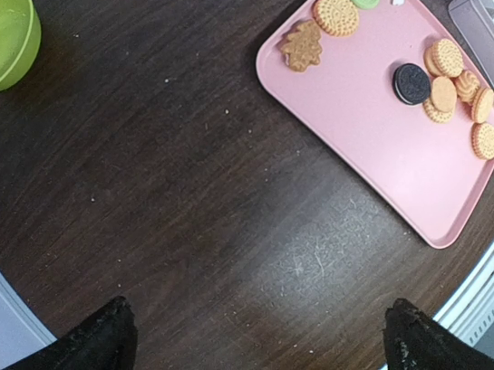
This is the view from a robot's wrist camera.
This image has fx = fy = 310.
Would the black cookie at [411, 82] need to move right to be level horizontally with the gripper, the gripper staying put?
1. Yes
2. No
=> 2
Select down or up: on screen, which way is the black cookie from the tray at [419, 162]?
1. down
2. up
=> 2
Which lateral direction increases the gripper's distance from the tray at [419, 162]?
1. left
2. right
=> 1
